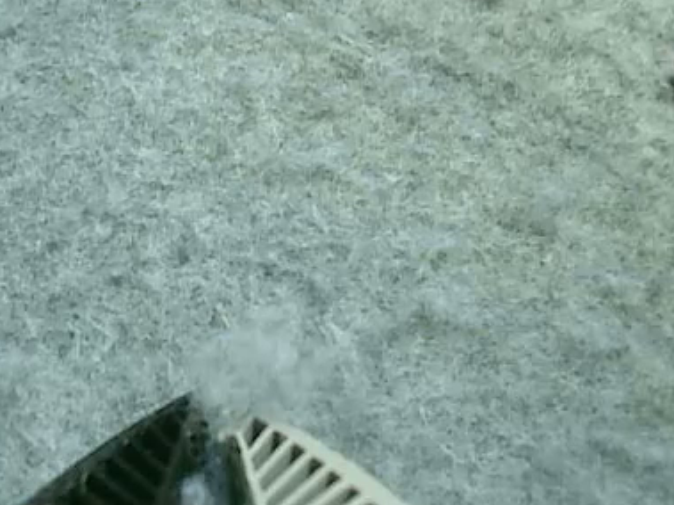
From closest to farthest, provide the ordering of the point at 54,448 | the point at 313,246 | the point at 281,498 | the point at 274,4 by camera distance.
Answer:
the point at 281,498
the point at 54,448
the point at 313,246
the point at 274,4

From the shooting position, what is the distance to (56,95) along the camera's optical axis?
183mm

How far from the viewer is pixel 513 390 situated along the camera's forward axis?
16.7 cm

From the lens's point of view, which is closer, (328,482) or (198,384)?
(328,482)

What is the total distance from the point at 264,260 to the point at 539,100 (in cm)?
7.5

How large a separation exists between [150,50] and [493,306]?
0.324 ft

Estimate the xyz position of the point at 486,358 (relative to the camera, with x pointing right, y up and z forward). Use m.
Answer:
(0.031, -0.022, 0.169)

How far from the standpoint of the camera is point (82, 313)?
0.538ft

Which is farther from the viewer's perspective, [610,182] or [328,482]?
[610,182]

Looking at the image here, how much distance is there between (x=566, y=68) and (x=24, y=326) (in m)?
0.137

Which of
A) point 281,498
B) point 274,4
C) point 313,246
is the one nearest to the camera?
point 281,498

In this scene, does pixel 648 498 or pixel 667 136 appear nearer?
pixel 648 498

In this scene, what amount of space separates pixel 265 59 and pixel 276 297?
0.060 metres

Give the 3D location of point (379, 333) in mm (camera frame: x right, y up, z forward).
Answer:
(9, -17, 168)

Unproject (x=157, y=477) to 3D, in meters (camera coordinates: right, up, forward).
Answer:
(-0.025, -0.032, 0.111)

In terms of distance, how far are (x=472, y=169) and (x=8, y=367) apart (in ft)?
0.358

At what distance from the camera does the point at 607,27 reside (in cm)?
20.3

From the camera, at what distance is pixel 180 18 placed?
7.61 inches

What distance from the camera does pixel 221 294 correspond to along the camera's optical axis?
168mm

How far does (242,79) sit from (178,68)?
0.050 ft

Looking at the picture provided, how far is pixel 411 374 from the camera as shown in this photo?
166 millimetres

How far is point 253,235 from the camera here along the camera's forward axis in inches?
6.84

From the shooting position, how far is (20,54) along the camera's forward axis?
186mm
